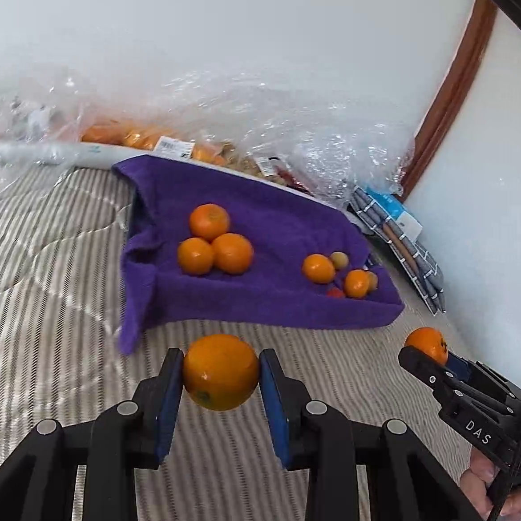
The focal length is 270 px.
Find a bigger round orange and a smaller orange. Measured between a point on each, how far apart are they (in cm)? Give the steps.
Bigger round orange: pixel (208, 221), depth ≈ 26.4 cm
Smaller orange: pixel (196, 256), depth ≈ 22.9 cm
Difference in the image plane ≈ 3.9 cm
Depth difference = 26.4 - 22.9 = 3.5 cm
Distance = √(difference in the image plane² + depth difference²) = √(3.9² + 3.5²) = 5.2 cm
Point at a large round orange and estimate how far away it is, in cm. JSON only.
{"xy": [221, 368], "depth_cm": 10.2}
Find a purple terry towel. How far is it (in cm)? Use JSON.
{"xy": [285, 225], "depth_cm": 36.7}
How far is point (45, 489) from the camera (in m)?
0.041
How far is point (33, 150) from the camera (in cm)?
24.9
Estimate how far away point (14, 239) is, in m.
0.200
